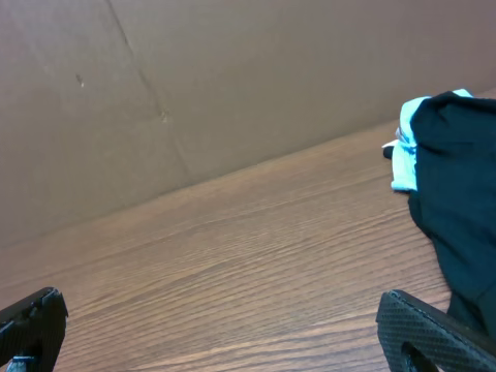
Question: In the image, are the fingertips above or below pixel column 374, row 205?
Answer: below

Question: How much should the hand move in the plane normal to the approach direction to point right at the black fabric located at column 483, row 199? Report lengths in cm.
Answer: 24 centimeters to the right; 7 centimeters down

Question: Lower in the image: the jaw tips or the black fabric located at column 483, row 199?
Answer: the jaw tips

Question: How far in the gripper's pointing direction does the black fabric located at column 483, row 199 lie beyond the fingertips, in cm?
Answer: approximately 21 centimeters

